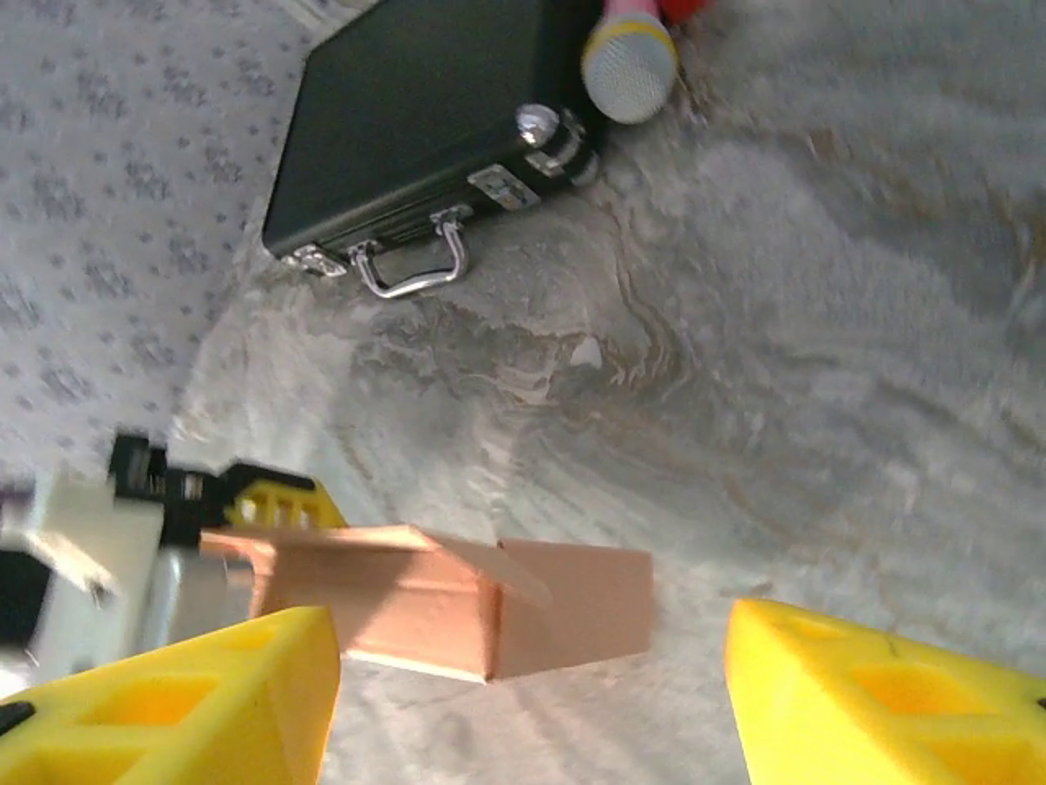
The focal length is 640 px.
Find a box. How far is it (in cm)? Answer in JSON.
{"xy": [442, 597], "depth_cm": 20.5}
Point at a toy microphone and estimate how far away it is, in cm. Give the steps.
Position in the image: (630, 58)
Edge pixels: (582, 62), (677, 62)
Size in pixels = 677 - 582 = 95 px
Real size ≈ 5.1 cm
Depth = focal length · real size / size in pixels = 640 · 5.1 / 95 = 34.4 cm
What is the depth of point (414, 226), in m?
0.447
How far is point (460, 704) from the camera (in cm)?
33.9
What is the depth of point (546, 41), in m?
0.351
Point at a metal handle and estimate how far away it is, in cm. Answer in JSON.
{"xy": [409, 262], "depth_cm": 48.9}
